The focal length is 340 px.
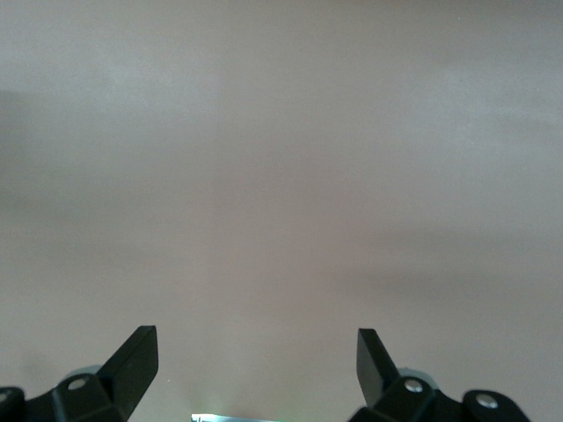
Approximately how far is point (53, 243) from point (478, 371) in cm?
82.6

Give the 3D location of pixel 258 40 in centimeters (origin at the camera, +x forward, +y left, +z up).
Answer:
(53.0, 4.0, 26.8)

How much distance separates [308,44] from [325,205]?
258mm

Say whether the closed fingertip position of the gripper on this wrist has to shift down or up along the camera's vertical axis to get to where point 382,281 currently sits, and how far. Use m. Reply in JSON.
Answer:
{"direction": "down", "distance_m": 0.065}

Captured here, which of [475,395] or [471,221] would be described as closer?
[475,395]

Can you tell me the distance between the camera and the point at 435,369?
25.43 inches

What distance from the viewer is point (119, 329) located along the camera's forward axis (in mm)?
642

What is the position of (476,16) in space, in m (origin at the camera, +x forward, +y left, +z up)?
(0.517, -0.295, 0.301)

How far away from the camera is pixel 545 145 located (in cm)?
55.5

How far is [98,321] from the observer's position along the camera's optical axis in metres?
0.639

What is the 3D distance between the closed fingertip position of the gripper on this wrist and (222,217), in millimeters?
441

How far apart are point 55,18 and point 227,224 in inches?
16.57

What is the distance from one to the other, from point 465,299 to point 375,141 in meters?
0.334

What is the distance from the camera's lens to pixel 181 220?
1.946 ft

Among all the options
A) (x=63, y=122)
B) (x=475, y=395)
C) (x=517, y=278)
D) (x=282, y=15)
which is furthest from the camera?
(x=517, y=278)

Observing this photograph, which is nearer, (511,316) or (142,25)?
(142,25)

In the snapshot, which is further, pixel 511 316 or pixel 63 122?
pixel 511 316

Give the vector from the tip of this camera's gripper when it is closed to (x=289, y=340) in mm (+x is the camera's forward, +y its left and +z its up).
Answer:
(475, -22, -182)

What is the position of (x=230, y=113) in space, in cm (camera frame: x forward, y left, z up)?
(55.4, 8.6, 16.1)

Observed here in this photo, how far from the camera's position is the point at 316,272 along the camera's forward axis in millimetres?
609

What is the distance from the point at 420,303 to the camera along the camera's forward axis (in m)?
0.618

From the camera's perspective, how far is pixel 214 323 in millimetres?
634

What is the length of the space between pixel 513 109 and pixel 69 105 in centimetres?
72.4

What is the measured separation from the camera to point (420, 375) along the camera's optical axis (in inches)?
24.80

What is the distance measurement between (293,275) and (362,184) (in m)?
0.202

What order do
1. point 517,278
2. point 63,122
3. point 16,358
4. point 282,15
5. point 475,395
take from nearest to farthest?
point 475,395 → point 282,15 → point 63,122 → point 517,278 → point 16,358

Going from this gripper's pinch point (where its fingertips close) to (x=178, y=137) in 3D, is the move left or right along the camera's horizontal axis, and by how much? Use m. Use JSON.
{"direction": "left", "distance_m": 0.164}
